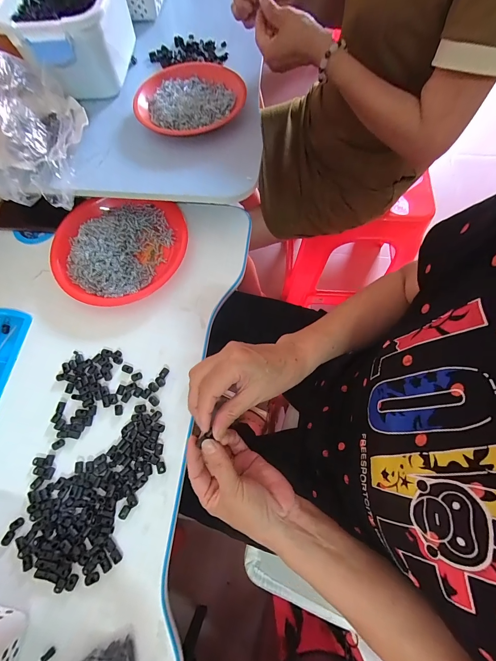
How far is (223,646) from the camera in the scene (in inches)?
32.11

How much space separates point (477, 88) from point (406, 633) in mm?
628

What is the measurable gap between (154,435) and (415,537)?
1.037ft

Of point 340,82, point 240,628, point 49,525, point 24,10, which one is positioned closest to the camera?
point 49,525

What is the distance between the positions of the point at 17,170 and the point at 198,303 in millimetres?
368

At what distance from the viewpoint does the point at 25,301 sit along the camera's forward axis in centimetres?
49.7

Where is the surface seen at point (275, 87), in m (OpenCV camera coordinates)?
(0.095, -0.861, 1.059)

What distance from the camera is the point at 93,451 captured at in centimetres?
40.2

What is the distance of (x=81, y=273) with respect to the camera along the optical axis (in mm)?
481

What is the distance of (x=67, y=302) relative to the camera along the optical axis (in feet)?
1.55

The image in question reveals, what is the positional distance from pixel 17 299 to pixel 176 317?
0.954 ft

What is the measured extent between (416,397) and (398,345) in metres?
0.05

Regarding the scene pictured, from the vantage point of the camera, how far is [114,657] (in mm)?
318

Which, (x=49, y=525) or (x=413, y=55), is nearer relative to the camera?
(x=49, y=525)

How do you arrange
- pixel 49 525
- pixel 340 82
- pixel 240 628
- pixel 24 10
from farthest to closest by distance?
pixel 240 628 > pixel 24 10 > pixel 340 82 > pixel 49 525

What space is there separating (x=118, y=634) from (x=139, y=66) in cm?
97.2

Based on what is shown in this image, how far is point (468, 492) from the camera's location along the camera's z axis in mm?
191

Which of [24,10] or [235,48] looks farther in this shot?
[235,48]

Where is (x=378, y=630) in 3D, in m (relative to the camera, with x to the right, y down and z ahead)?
(0.112, 0.259, 0.251)

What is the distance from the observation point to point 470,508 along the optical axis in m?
0.19

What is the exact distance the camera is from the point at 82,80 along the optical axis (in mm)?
556

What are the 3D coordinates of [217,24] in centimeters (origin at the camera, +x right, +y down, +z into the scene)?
(-9.3, -90.3, 88.1)

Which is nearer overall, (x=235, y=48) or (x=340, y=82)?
(x=340, y=82)
